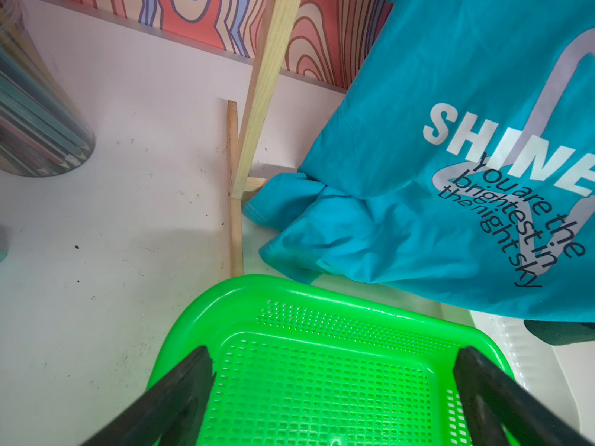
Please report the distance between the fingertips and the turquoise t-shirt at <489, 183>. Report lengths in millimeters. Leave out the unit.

205

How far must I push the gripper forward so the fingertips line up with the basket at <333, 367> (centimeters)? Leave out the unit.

13.0

